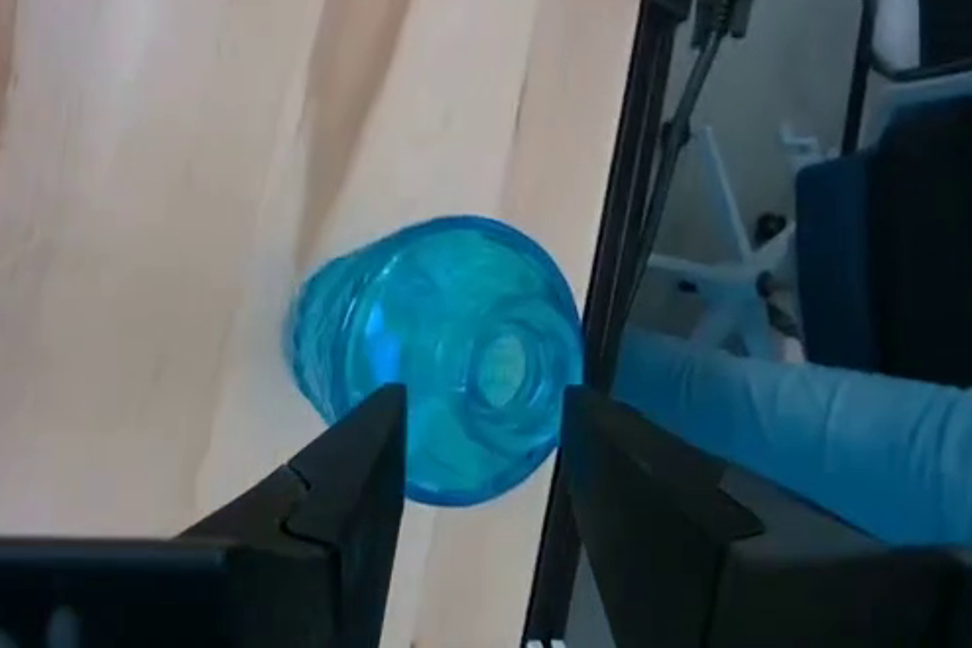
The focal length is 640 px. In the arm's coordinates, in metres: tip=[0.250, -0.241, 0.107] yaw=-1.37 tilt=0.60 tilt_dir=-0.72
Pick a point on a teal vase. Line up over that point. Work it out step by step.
Teal vase: at (441, 357)
Going straight down, the gripper lands at: (311, 363)
Offset right in the picture ≈ 0.008 m
Offset up in the picture ≈ 0.008 m
Picture right, in the arm's axes = (cos(yaw), sin(yaw)) = (cos(-1.37), sin(-1.37)) = (0.199, -0.980)
Picture up, in the arm's axes = (-sin(yaw), cos(yaw)) = (0.980, 0.199)
Move = offset right × picture right + offset up × picture up = 0.008 × (0.199, -0.980) + 0.008 × (0.980, 0.199) = (0.009, -0.006) m
New position = tip + move = (0.250, -0.241) + (0.009, -0.006) = (0.259, -0.247) m
Distance to move = √(0.009² + (-0.006)²) = 0.011 m
Already lined up (within 0.02 m)? 0.011 < 0.02, so yes
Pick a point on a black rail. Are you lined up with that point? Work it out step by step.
Black rail: at (599, 298)
Going straight down, the gripper lands at: (311, 363)
Offset right in the picture ≈ 0.129 m
Offset up in the picture ≈ 0.022 m
Picture right, in the arm's axes = (cos(yaw), sin(yaw)) = (cos(-1.37), sin(-1.37)) = (0.199, -0.980)
Picture up, in the arm's axes = (-sin(yaw), cos(yaw)) = (0.980, 0.199)
Move = offset right × picture right + offset up × picture up = 0.129 × (0.199, -0.980) + 0.022 × (0.980, 0.199) = (0.047, -0.122) m
New position = tip + move = (0.250, -0.241) + (0.047, -0.122) = (0.297, -0.363) m
Distance to move = √(0.047² + (-0.122)²) = 0.131 m
Lined up (within 0.02 m)? 0.131 ≥ 0.02, so no
